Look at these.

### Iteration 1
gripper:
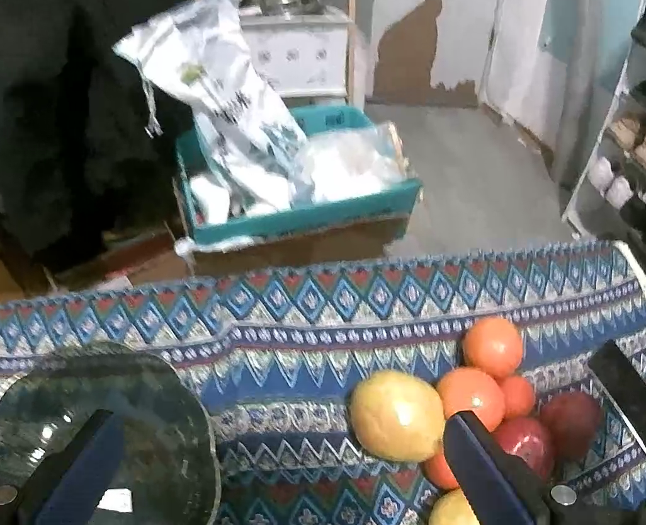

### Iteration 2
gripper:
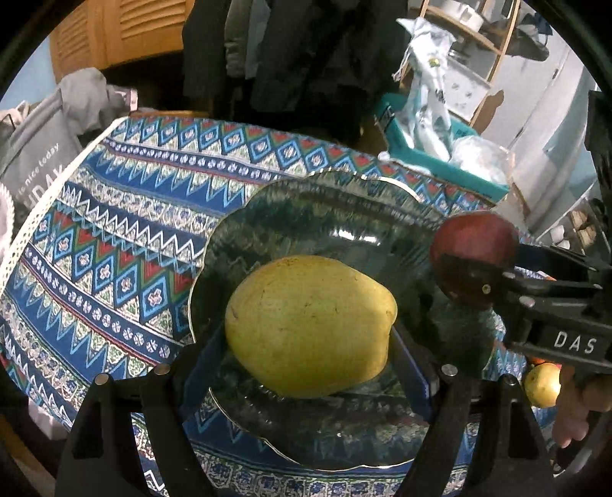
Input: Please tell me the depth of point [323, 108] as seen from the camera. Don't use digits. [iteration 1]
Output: seventy-three centimetres
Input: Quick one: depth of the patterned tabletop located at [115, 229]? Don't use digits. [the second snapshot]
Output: twenty centimetres
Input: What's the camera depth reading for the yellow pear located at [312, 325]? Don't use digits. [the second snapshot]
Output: nine centimetres
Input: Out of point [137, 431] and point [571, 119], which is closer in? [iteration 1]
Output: point [137, 431]
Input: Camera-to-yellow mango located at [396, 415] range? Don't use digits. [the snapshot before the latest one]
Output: twenty-seven centimetres
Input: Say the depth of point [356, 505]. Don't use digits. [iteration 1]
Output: twenty-six centimetres
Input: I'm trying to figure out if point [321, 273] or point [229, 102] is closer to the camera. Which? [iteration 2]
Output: point [321, 273]
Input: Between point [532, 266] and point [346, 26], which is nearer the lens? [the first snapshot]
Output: point [532, 266]
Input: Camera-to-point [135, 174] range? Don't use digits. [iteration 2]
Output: twenty-three centimetres
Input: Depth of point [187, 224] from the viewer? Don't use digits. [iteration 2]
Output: twenty-two centimetres
